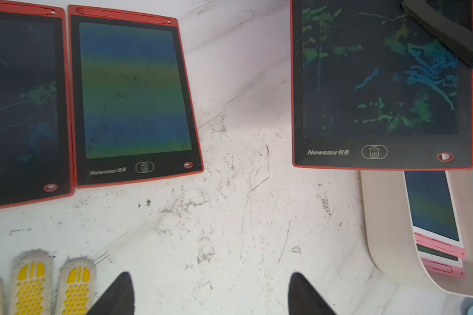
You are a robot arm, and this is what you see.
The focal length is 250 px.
**What distance along the pointing axis separates the jaws from the red-framed writing tablet at (x=381, y=50) (millimeters)?**
179 mm

**is the gripper right of the red-framed writing tablet at (x=381, y=50)**
no

**Quick one: in the hand's frame, is the red-framed writing tablet at (x=381, y=50) up or down from the tool line, and how far (millimeters)?**
up 58 mm

